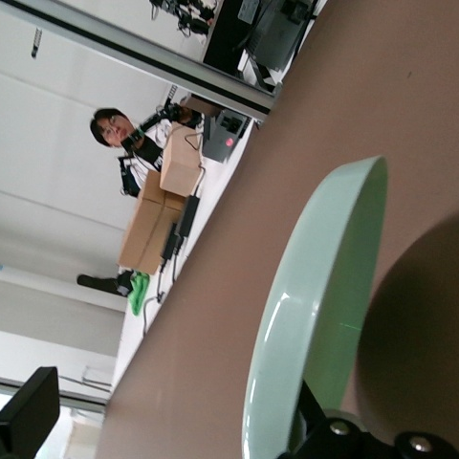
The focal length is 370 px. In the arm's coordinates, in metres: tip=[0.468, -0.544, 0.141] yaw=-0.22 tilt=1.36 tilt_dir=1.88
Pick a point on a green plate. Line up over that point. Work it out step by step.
Green plate: pixel (313, 316)
Spot straight below the gripper: (432, 429)
Error right in the image ≈ 0.058 m (measured in the arm's xy plane; from this camera angle, the point appears left of the landing spot)
Error up in the image ≈ -0.001 m
Image right, in the arm's axes = (cos(yaw), sin(yaw)) = (cos(-0.22), sin(-0.22)) = (0.976, -0.218)
Image up, in the arm's axes = (-sin(yaw), cos(yaw)) = (0.218, 0.976)
Move = error right · image right + error up · image up = 0.058 · (0.976, -0.218) + (-0.001) · (0.218, 0.976) = (0.056, -0.014) m
Target = tip + move = (0.468, -0.544) + (0.056, -0.014) = (0.524, -0.558) m
Distance to move = √(0.056² + (-0.014)²) = 0.058 m
Lined up to begin with (within 0.02 m)? 0.058 ≥ 0.02, so no
